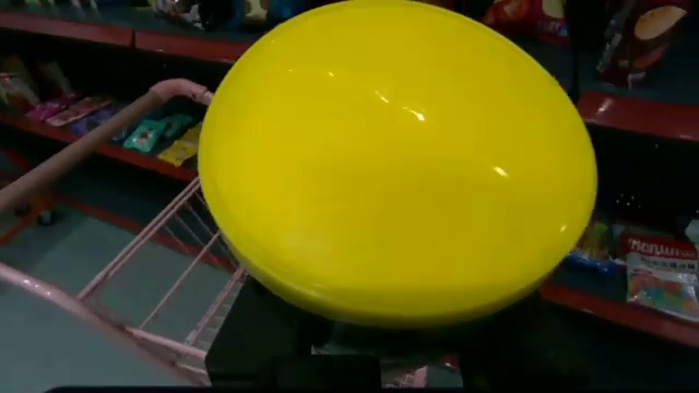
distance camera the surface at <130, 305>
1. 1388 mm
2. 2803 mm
1
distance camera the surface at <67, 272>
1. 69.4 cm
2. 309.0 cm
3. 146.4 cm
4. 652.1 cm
3
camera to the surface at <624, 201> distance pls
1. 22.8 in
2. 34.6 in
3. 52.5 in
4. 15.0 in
2
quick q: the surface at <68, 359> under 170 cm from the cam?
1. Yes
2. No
1
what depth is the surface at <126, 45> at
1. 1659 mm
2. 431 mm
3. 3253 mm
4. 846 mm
4
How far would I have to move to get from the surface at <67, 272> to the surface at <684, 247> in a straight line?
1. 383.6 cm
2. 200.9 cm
2
